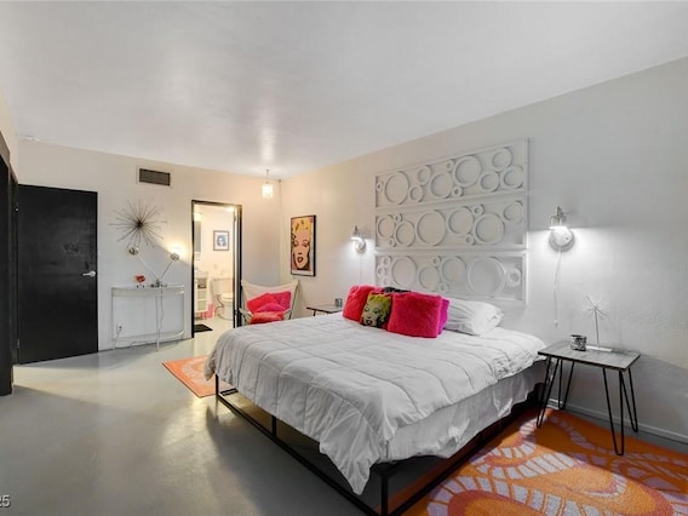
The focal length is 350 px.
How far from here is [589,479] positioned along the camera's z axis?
2.12 m

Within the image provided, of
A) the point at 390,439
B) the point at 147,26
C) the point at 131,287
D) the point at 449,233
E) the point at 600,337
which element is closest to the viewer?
the point at 390,439

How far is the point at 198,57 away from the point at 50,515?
2.75m

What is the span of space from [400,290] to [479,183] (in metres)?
1.38

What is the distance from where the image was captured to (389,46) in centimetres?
226

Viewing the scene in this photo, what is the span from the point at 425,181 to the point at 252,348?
2591 millimetres

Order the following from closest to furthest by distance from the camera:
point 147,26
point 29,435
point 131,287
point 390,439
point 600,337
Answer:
point 390,439 < point 147,26 < point 29,435 < point 600,337 < point 131,287

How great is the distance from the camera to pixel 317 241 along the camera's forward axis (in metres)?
5.45

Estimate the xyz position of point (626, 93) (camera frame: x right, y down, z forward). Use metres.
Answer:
(2.12, -1.23, 2.74)

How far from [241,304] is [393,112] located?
3.99 meters

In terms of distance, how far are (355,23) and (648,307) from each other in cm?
281

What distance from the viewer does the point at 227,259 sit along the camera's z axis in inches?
308

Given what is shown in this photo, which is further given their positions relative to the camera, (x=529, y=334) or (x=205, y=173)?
(x=205, y=173)

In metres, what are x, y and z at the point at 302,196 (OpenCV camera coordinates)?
(-0.70, -1.00, 5.75)

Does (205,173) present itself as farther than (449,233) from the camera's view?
Yes

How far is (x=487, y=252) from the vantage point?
137 inches

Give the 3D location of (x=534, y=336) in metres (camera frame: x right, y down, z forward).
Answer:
(1.68, 0.69, 3.18)

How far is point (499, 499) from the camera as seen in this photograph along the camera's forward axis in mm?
1917

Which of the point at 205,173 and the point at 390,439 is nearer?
the point at 390,439

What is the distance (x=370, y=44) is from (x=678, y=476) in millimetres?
3200

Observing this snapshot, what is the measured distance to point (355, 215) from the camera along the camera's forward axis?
15.9 ft

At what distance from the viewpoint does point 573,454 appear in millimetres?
2371

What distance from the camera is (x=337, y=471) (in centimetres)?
211
